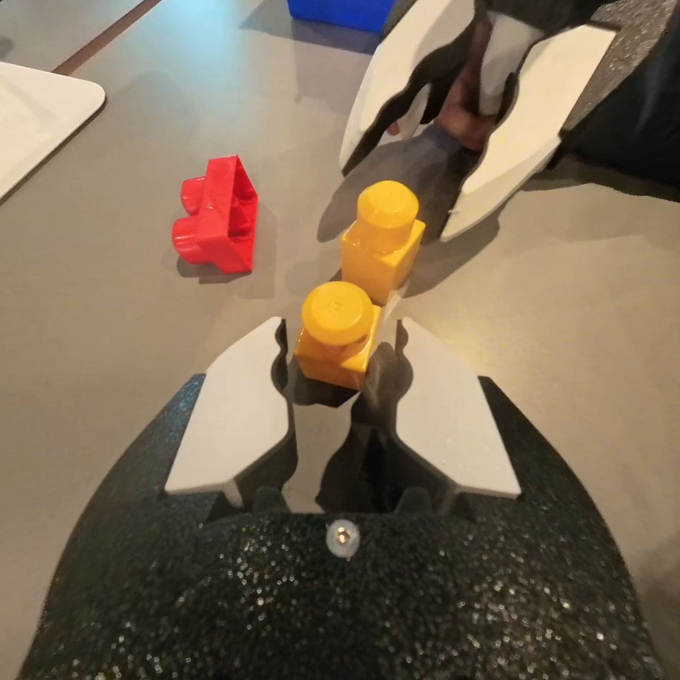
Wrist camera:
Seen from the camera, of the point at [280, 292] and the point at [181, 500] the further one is the point at [280, 292].
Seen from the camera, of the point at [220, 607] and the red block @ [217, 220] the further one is the red block @ [217, 220].
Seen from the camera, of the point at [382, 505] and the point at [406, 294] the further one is the point at [406, 294].
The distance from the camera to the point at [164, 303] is 17.2cm.
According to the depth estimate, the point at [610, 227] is 18.7cm from the camera.
